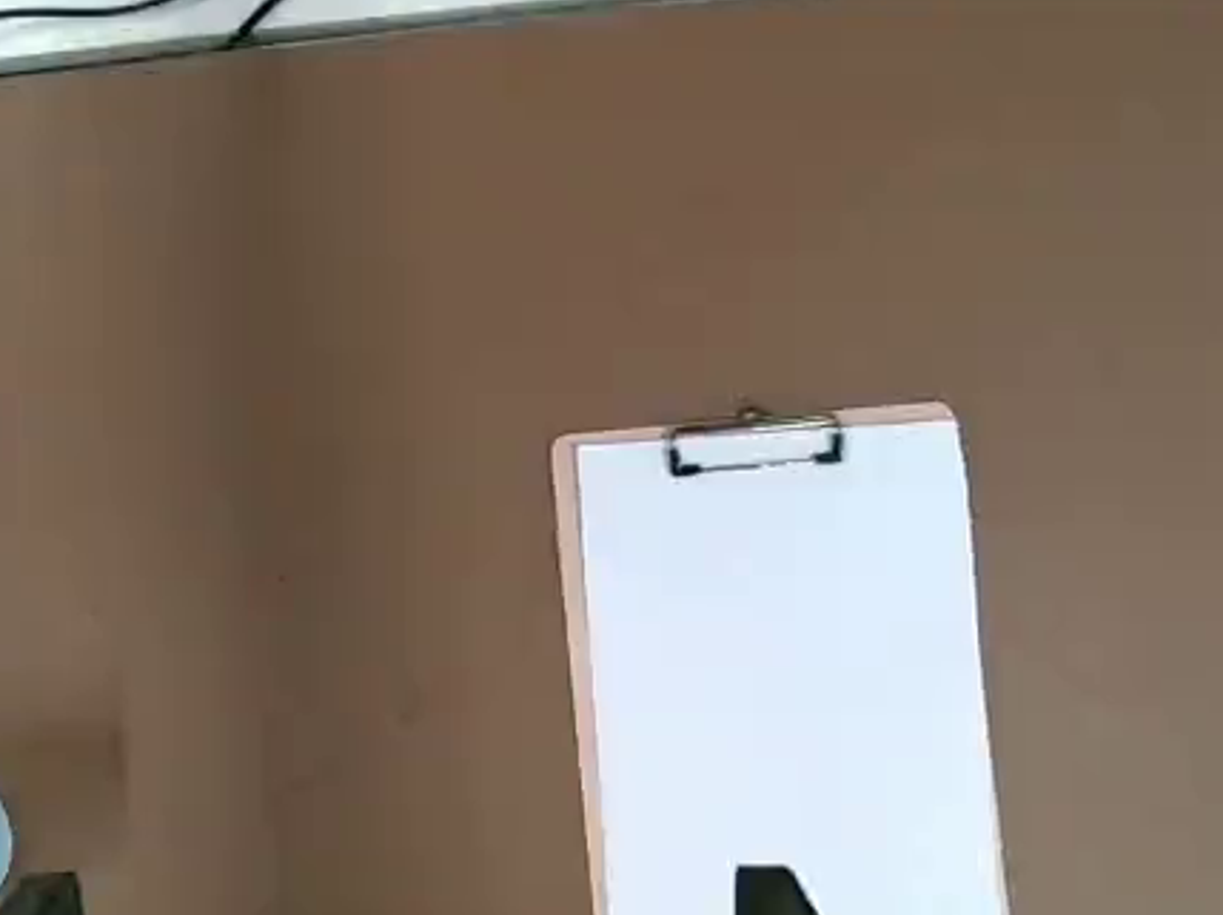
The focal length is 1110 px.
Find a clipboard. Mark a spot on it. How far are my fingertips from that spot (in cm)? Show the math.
Where the fingertips would meet: pixel (419, 876), depth ≈ 15.6 cm
Clipboard: pixel (771, 571), depth ≈ 60.5 cm
Ahead = object depth - fingertip depth = 60.5 - 15.6 = 44.9 cm
Right of the fingertips ≈ 16.8 cm
Down from the fingertips ≈ -1.0 cm
Distance = √(ahead² + right² + down²) = √(44.9² + 16.8² + (-1.0)²) = 48.0 cm
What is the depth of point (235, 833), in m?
0.60
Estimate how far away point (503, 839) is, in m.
0.60
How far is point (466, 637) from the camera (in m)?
0.61
